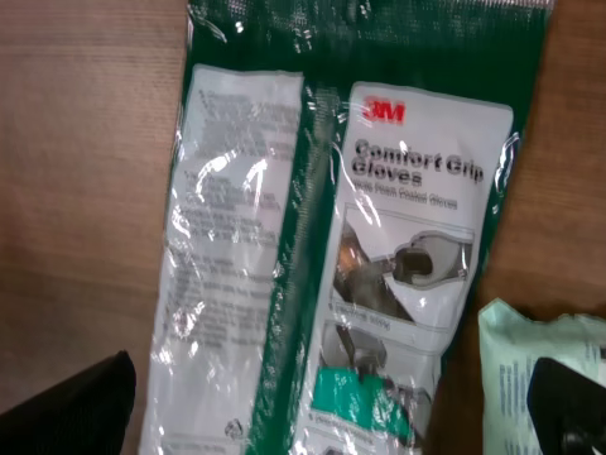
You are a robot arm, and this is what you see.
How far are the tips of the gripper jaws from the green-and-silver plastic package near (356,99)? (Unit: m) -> 0.110
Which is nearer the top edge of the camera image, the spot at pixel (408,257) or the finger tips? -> the spot at pixel (408,257)
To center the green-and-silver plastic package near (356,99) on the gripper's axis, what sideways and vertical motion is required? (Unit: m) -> 0.009 right, then 0.050 up
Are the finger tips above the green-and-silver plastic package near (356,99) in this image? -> no
